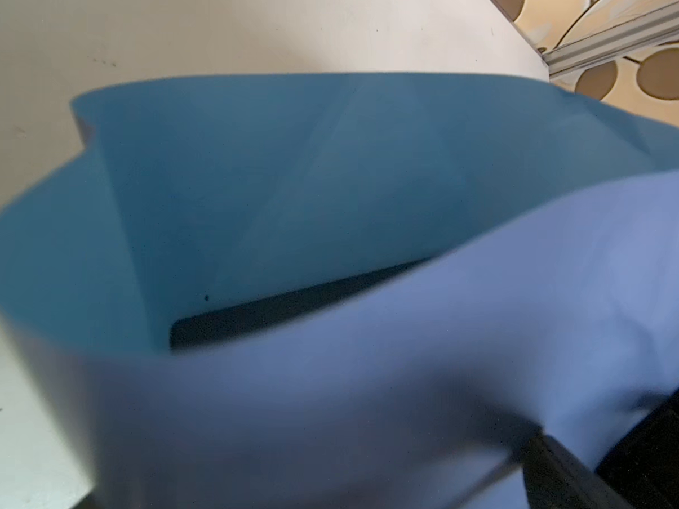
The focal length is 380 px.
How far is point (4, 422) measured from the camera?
145 mm

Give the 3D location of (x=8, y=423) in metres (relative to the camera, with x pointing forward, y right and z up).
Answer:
(0.146, -0.121, -0.058)

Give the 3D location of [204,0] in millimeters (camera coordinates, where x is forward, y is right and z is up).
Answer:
(202, -72, 128)

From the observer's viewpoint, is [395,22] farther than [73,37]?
Yes

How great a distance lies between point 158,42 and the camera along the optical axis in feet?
0.608

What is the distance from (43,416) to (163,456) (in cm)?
11.2

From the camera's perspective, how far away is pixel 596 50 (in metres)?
0.590

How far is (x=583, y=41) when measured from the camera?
593 mm

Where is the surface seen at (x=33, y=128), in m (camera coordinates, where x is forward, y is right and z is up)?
(0.153, -0.120, 0.047)

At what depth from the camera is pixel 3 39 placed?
14.7cm

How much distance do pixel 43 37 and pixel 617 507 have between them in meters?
0.229

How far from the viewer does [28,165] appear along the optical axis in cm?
15.1

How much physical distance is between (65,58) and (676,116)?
29.24 inches

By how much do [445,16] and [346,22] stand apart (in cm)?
16.2

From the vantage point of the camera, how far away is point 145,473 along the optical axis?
0.258 feet

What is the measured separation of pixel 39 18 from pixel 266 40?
0.110 meters

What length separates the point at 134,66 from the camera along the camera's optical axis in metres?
0.177

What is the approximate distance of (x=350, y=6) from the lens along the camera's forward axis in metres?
0.281

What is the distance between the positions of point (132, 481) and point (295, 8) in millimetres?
256
